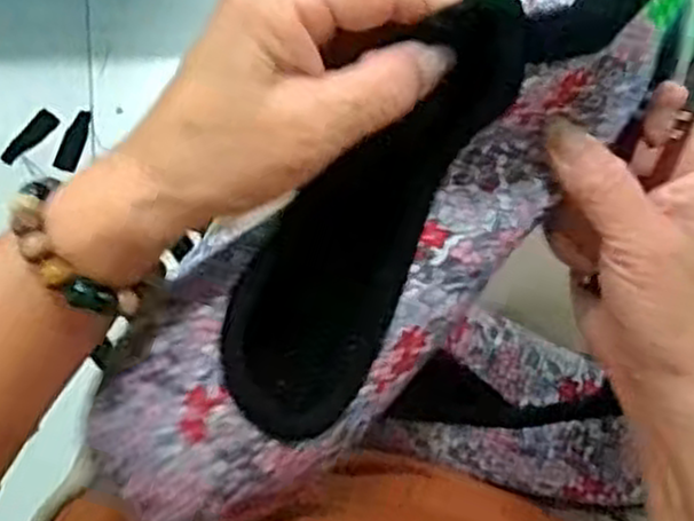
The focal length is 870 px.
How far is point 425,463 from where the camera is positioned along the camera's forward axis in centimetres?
45.2

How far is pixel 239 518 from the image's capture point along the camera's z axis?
0.343 metres

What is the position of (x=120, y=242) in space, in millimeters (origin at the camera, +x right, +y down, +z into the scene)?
(-71, -6, 272)

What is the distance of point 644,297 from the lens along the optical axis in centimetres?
30.4

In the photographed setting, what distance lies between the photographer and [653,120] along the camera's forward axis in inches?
12.64

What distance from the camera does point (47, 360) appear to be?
29.4 cm

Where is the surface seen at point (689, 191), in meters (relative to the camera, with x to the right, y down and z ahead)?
(0.121, -0.025, 0.307)

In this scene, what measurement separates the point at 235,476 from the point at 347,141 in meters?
0.136

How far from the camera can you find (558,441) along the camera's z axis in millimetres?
428

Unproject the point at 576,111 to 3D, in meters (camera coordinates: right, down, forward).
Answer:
(0.080, -0.053, 0.301)

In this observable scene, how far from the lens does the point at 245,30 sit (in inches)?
9.68

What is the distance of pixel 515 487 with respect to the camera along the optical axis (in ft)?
1.485

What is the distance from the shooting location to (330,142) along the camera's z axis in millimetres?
262
